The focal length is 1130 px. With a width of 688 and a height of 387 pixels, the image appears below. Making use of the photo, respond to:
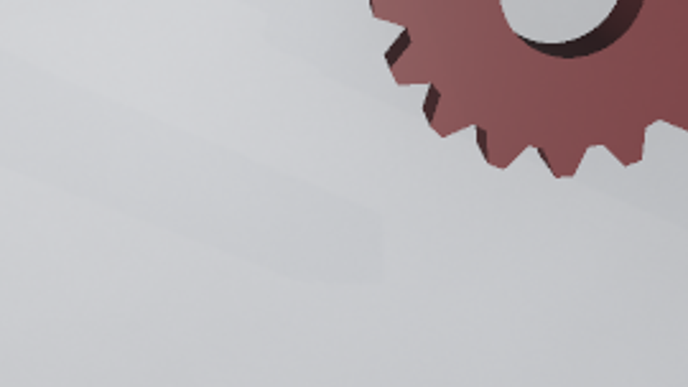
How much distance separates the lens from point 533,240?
0.15 meters

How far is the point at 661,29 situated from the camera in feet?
0.44

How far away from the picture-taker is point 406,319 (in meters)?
0.16

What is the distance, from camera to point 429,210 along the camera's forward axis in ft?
0.49

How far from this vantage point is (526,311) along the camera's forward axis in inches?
6.14

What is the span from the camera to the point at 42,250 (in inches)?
5.94

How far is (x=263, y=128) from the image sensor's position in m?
0.15
